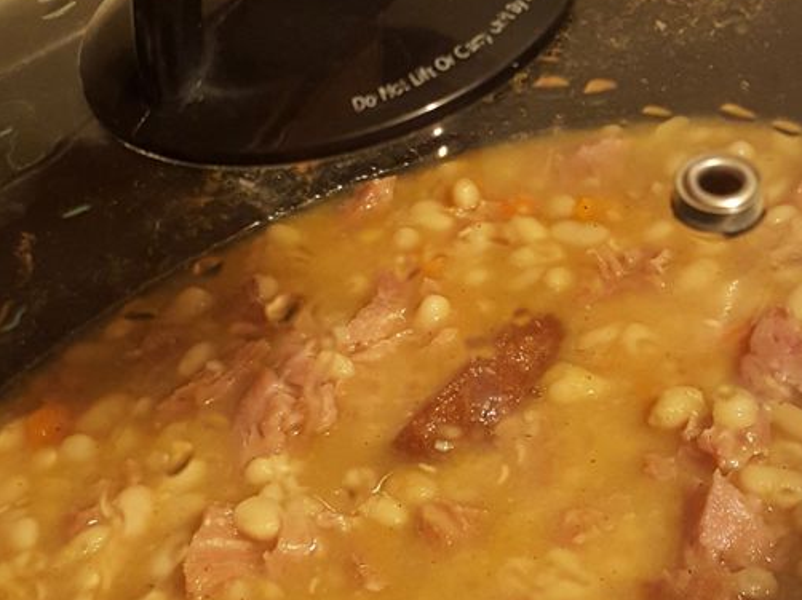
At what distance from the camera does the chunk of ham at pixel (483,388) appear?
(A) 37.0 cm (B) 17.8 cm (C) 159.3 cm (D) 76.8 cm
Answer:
A
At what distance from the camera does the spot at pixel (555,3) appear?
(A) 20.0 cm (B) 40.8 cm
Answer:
B
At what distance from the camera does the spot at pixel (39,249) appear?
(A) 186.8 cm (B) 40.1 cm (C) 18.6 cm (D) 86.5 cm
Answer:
B
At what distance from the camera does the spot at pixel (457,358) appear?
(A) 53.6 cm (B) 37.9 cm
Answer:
B
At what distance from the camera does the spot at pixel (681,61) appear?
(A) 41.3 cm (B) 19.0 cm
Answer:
A
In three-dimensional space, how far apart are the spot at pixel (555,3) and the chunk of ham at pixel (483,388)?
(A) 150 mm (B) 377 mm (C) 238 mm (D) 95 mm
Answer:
D
